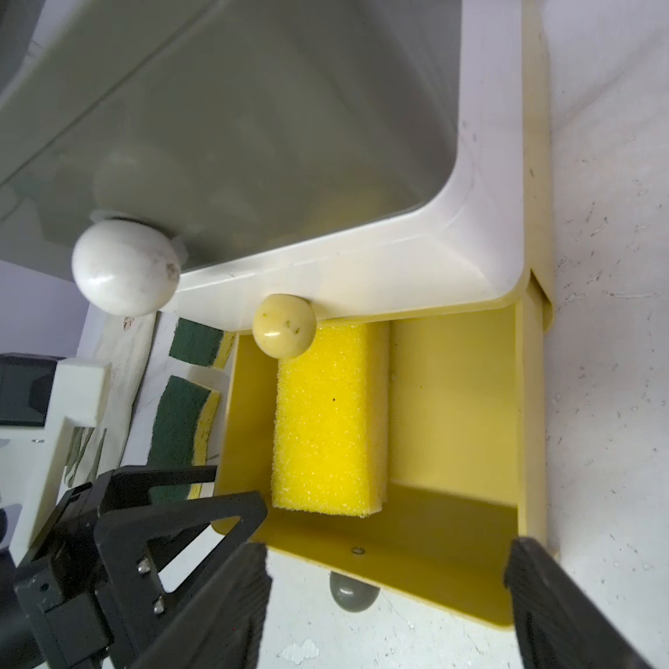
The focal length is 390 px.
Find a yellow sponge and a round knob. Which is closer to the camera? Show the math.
Yellow sponge: at (330, 406), depth: about 23.2 cm
Round knob: at (125, 258), depth: about 11.4 cm
Depths: 11.4 < 23.2
Closer to the camera: round knob
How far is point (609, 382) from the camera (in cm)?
20.1
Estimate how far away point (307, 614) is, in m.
0.266
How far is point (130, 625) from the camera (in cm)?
17.4
